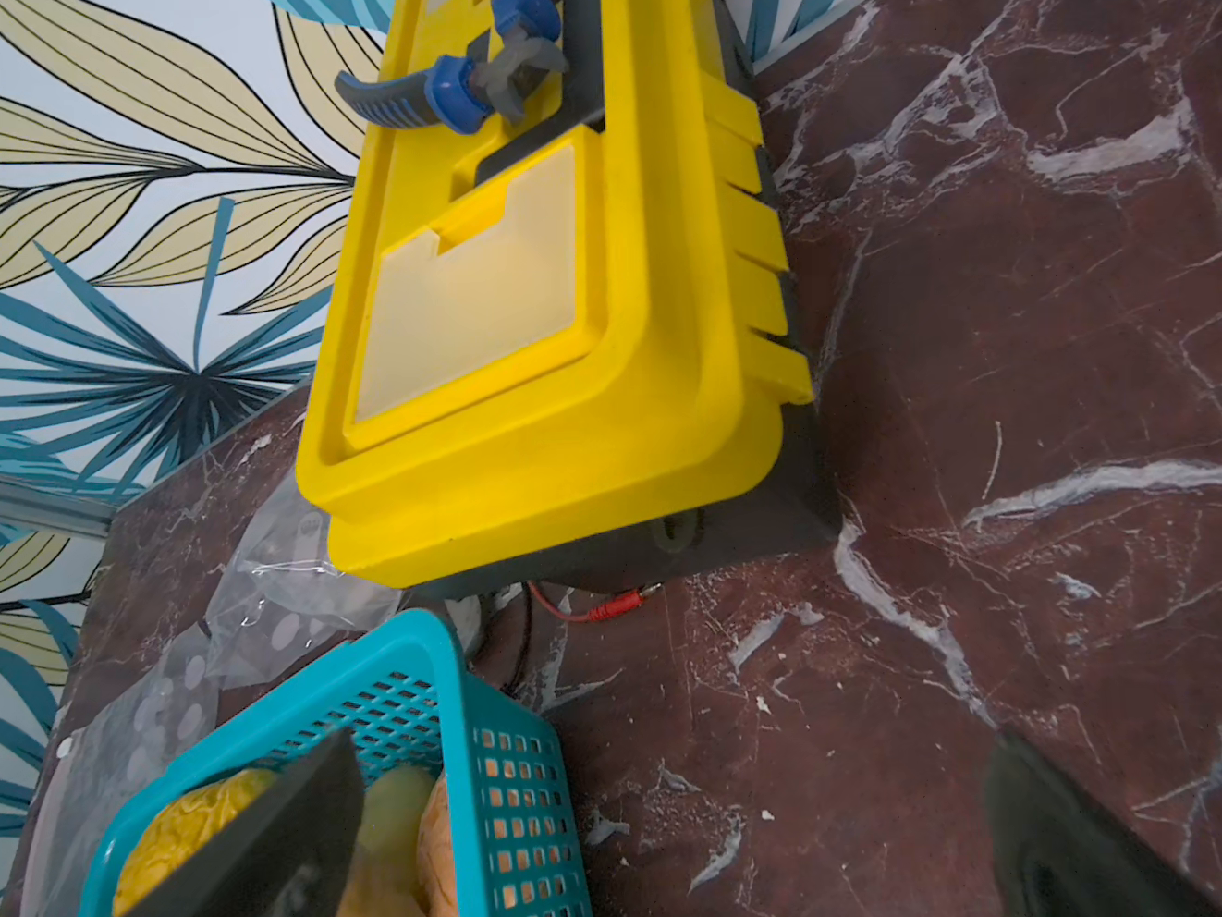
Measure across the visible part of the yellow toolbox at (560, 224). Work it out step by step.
Actual size ≈ 17.1 cm
Edge pixels: (339, 268), (770, 183)
Size in pixels = √((770 - 339)² + (268 - 183)²) = 439 px
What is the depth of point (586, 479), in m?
0.17
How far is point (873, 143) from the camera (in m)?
0.37
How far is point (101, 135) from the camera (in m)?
0.44
